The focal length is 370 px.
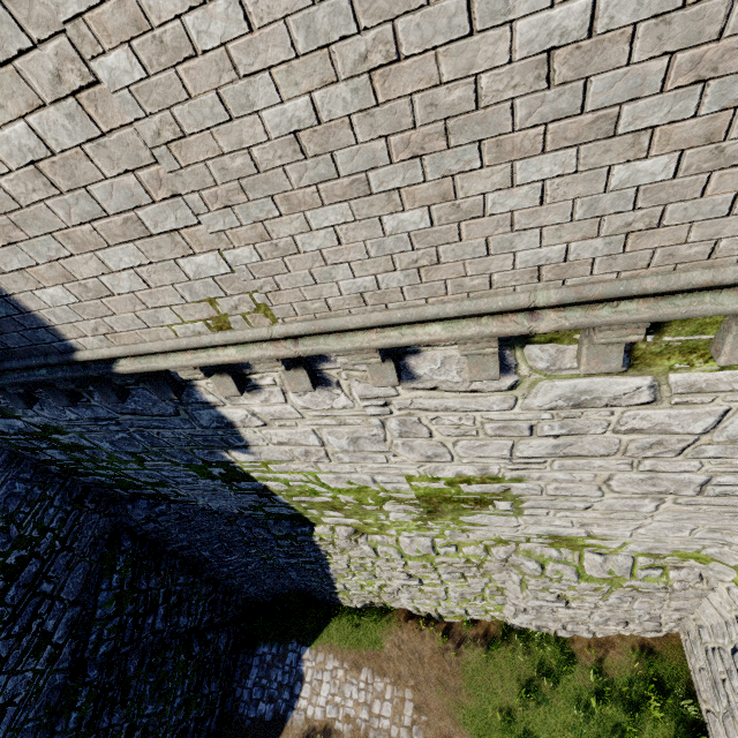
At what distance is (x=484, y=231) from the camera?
6.77ft

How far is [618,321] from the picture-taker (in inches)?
98.6

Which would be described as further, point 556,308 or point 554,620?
point 554,620

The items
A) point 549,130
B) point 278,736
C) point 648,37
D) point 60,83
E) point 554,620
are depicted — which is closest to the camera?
point 648,37

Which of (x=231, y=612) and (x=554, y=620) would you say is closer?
(x=554, y=620)

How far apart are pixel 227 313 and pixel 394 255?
1.45 meters

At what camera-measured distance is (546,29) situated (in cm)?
139

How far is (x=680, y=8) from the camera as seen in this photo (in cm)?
130

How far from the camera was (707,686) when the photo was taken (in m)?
9.17

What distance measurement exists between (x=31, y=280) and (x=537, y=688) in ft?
47.8

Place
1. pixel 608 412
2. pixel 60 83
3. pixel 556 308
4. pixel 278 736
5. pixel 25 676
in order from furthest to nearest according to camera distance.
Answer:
1. pixel 278 736
2. pixel 25 676
3. pixel 608 412
4. pixel 556 308
5. pixel 60 83

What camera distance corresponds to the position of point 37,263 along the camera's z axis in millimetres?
2779

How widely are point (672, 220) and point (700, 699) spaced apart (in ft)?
46.0

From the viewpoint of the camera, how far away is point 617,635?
10.7m

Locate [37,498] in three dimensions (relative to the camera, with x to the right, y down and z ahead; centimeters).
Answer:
(-814, 319, 906)

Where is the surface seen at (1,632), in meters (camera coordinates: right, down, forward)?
(-8.20, 5.89, 8.24)

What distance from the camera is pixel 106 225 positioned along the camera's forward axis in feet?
7.89

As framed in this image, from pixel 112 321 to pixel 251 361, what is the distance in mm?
1209

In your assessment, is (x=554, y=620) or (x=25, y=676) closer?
(x=25, y=676)

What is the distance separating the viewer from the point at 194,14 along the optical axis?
1503 millimetres

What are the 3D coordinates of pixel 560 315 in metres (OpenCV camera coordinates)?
(1.35, -0.38, 2.59)

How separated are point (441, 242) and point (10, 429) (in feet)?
30.7

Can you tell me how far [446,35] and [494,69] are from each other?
0.23m
